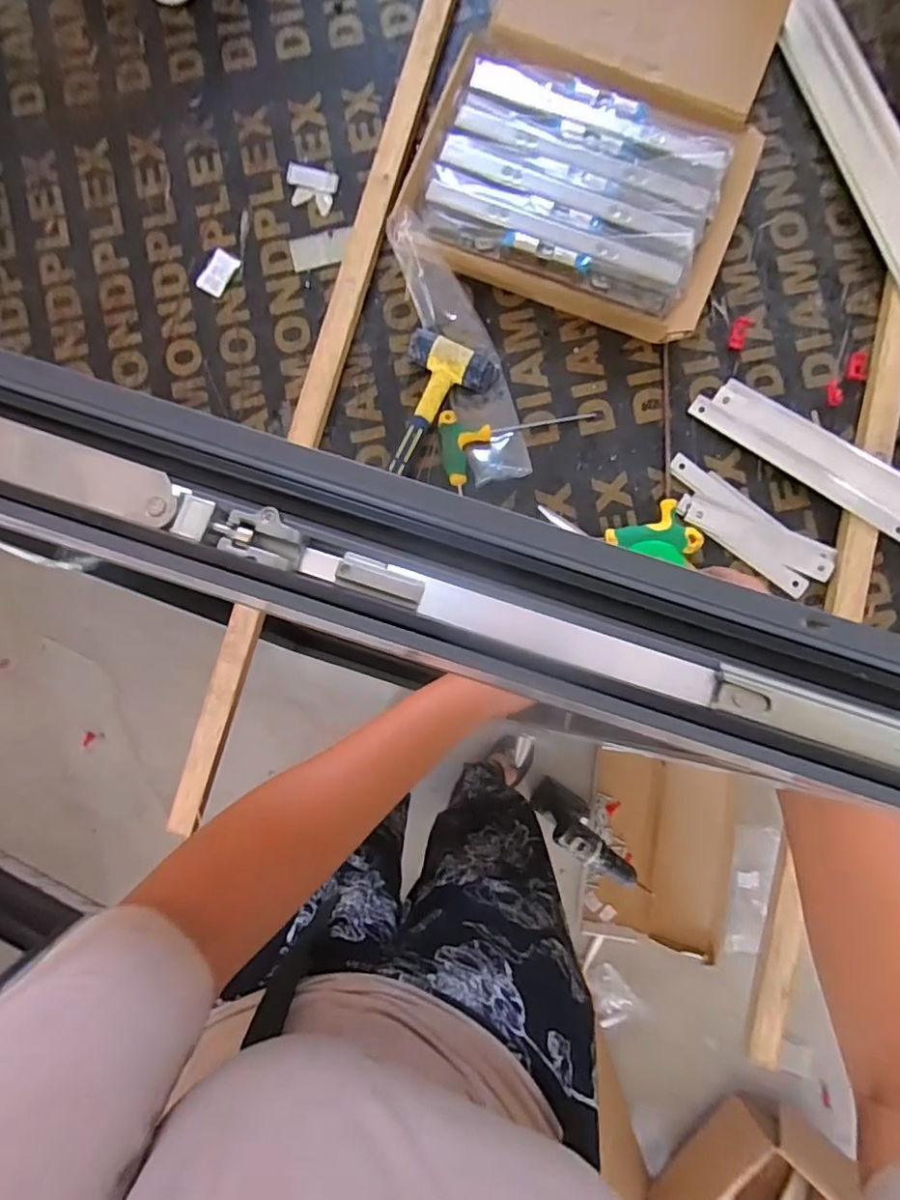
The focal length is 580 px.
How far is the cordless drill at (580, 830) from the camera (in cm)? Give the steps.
Edges: (542, 777), (624, 885)
Real size ≈ 28.0 cm
Size in the image = √((624 − 542)² + (885 − 777)²) = 136 px
Distance = focal length × real size / size in the image = 580 × 28.0 / 136 = 119.4 cm
